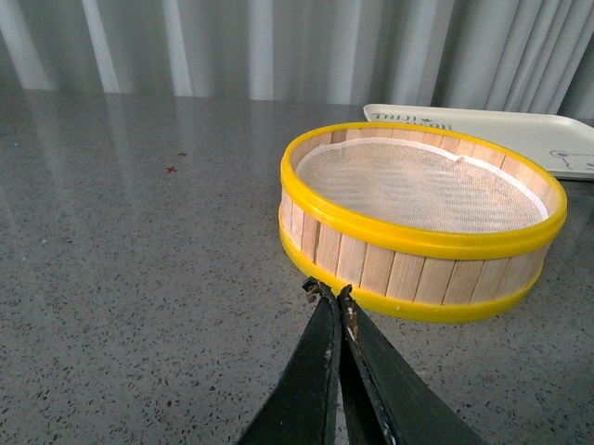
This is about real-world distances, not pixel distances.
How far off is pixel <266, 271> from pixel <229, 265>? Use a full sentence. Taking depth into account, pixel <229, 265> and pixel <266, 271> are 1.2 inches apart.
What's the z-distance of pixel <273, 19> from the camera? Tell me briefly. Pixel <273, 19> lies at roughly 25.0 inches from the camera.
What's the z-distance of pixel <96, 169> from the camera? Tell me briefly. Looking through the camera, pixel <96, 169> is about 16.7 inches away.
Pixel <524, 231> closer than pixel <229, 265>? yes
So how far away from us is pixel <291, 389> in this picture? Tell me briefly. The distance from the camera to pixel <291, 389> is 2.6 inches.
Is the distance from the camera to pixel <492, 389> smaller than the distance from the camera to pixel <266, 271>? yes
